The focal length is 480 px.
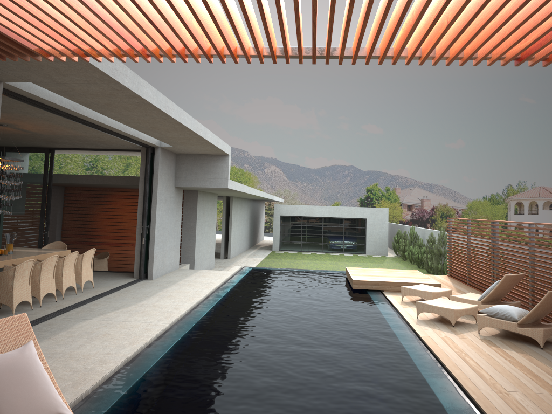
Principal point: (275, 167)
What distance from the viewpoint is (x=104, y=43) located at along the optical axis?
3.77 meters

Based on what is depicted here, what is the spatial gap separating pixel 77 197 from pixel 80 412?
529 inches

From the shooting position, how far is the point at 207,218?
17424mm

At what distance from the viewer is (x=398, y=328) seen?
7658 millimetres

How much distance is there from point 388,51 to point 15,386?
3.43 m

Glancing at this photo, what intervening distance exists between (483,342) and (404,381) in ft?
7.85

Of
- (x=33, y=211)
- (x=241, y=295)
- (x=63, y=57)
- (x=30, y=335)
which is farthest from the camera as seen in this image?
(x=33, y=211)

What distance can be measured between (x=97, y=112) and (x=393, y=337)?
615cm

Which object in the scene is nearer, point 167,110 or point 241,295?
point 167,110

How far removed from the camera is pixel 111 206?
16.4 meters

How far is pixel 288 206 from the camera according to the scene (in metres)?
28.6

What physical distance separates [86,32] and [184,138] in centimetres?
675

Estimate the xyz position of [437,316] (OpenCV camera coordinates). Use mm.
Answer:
(2927, 2695, 8609)

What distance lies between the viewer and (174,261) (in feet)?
44.1

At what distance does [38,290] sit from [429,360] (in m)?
6.36

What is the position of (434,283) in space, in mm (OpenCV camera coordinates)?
(3658, 2688, 11015)

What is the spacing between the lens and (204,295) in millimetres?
9815

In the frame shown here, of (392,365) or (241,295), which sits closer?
(392,365)

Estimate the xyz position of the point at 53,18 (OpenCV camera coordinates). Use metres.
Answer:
(-1.52, -1.01, 3.25)

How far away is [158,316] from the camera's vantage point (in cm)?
787

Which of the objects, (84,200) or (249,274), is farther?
(84,200)

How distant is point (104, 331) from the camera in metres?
6.84

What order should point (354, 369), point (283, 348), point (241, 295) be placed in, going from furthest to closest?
point (241, 295) > point (283, 348) > point (354, 369)
